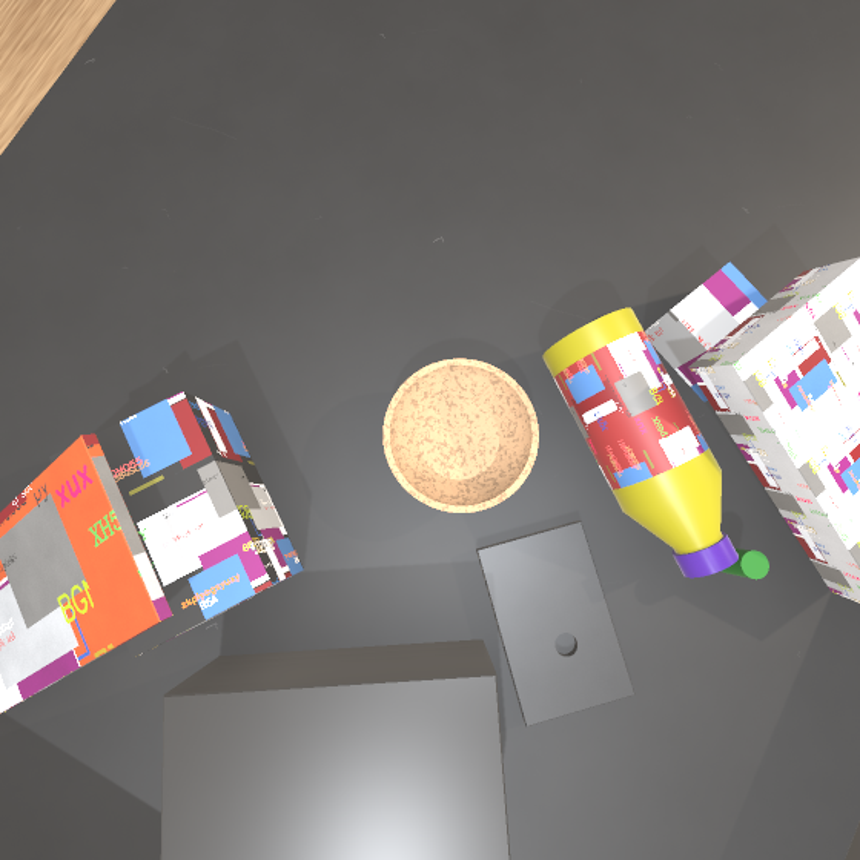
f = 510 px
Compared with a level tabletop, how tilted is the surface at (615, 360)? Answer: Approx. 10 degrees
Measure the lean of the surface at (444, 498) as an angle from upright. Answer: Approx. 33 degrees
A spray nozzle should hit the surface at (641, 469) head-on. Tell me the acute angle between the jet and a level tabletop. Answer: Approx. 50 degrees
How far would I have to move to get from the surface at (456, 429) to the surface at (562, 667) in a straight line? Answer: Approx. 151 mm
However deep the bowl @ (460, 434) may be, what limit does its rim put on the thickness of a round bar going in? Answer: Approx. 82 mm
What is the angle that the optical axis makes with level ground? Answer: Approx. 81 degrees
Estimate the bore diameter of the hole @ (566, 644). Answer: Approx. 13 mm
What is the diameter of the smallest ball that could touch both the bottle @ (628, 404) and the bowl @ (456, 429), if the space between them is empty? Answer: Approx. 20 mm
